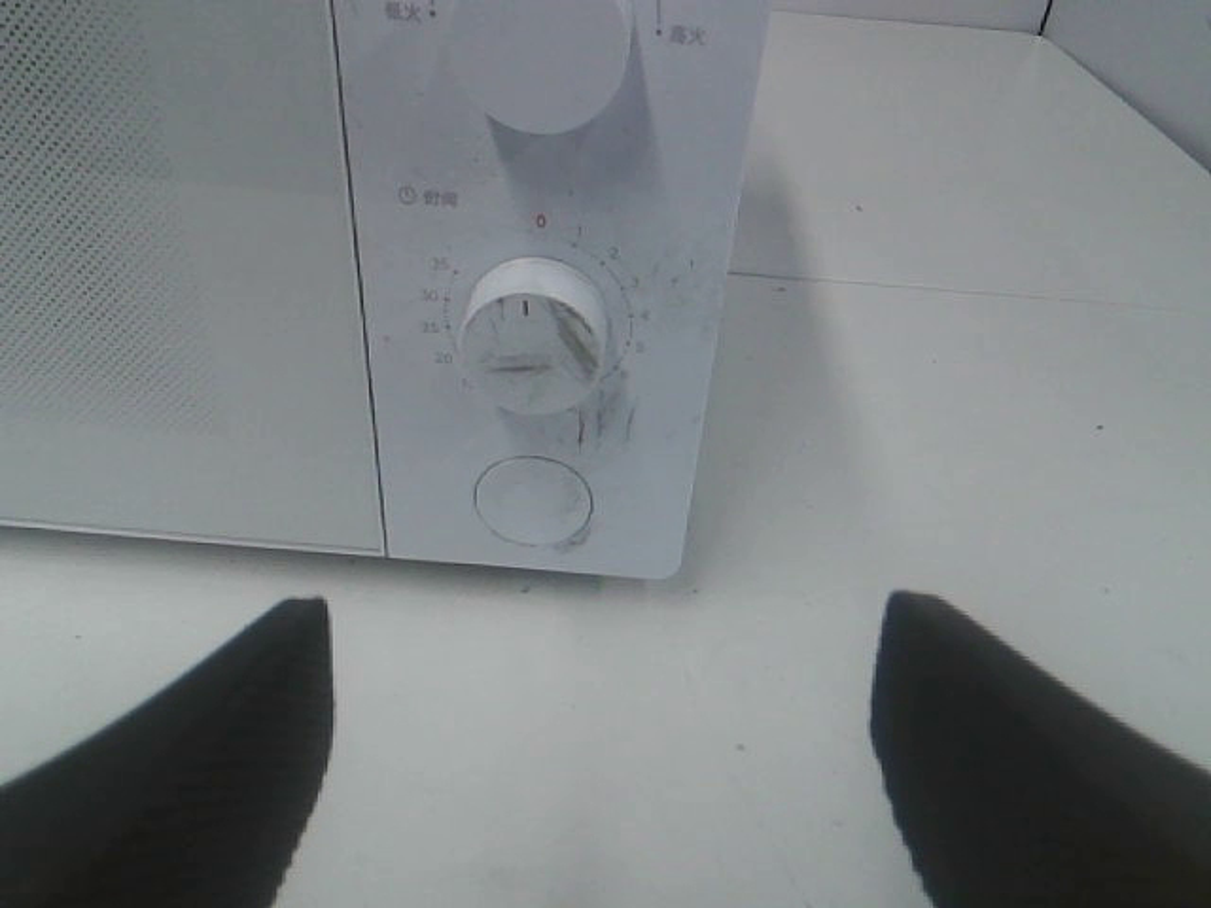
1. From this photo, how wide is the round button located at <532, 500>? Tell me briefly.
Just about 3.5 cm.
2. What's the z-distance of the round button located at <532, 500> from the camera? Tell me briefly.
Somewhere near 28.3 cm.
